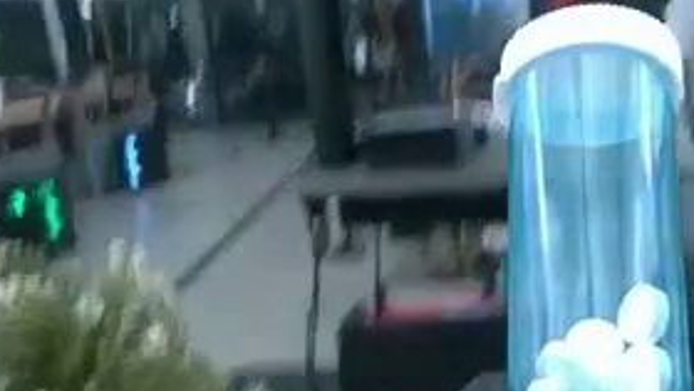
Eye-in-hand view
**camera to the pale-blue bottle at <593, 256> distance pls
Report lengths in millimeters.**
around 94 mm

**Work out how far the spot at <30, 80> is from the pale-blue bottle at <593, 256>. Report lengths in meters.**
around 5.429 m

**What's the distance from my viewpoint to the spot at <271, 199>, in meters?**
around 5.181 m

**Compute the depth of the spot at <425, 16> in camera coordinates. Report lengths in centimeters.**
around 83.0 cm

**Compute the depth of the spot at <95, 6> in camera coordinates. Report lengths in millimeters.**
around 5258 mm

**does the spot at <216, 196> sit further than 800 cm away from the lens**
no

